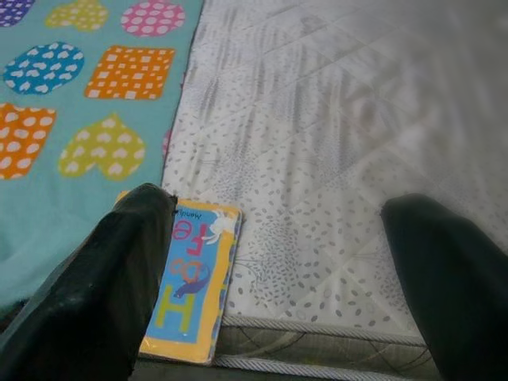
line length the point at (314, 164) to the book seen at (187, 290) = 24.1 cm
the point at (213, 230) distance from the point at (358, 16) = 56.3 cm
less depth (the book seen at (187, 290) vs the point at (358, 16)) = the book seen at (187, 290)
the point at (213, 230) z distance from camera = 40.0 cm
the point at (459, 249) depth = 6.7 cm
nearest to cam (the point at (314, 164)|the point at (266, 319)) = the point at (266, 319)
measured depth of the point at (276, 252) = 39.1 cm
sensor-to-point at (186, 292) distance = 35.4 cm
